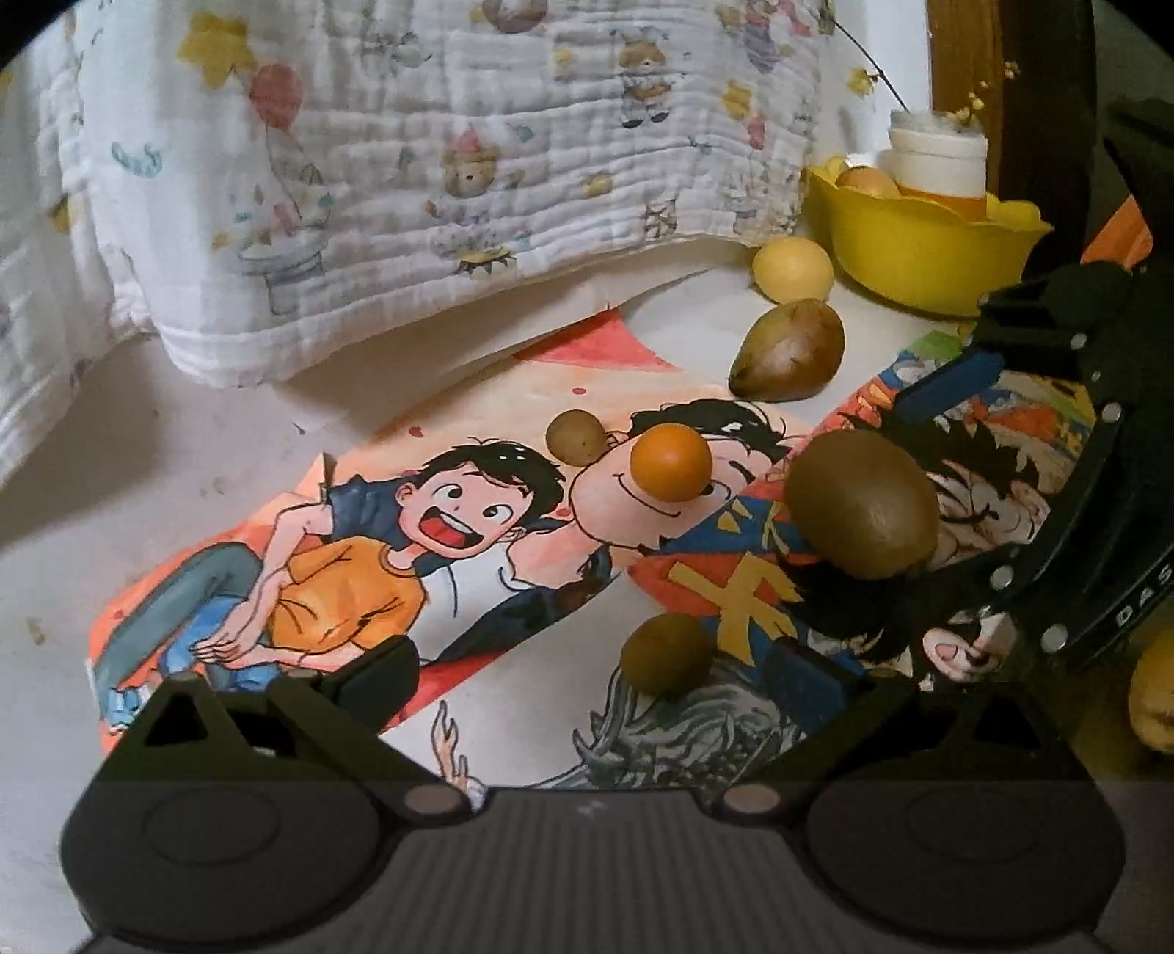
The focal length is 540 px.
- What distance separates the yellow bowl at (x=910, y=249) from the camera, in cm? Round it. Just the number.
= 31
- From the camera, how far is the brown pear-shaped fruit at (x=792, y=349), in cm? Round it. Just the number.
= 26
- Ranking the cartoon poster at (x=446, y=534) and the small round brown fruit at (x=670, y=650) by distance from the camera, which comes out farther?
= cartoon poster
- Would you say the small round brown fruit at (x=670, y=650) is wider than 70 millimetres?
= No
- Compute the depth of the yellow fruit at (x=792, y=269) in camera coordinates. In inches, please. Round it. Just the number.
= 14
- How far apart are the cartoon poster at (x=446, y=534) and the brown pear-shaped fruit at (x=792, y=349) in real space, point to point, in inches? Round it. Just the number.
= 8
